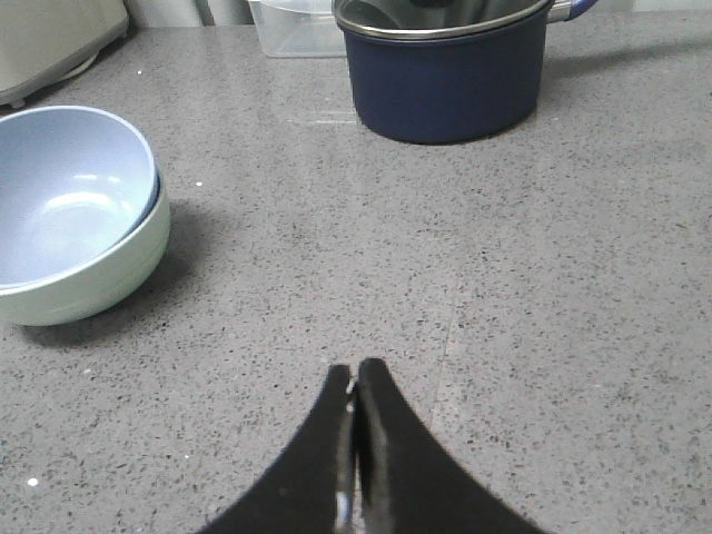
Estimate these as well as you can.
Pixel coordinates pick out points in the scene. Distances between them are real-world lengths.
The straight-line distance between pixel (359, 197) and pixel (676, 255) is 200mm.
Pixel (359, 197) appears at a camera distance of 393mm.
When pixel (580, 79) and pixel (462, 168) are compared by camera distance, the farther is pixel (580, 79).
Measured point to point, pixel (580, 79) and pixel (669, 85) are 69mm apart.
In terms of distance to the camera, between pixel (669, 85) and pixel (453, 508) the larger belongs to pixel (669, 85).
The segment joining pixel (462, 168) and pixel (473, 272) has a length of 109mm.
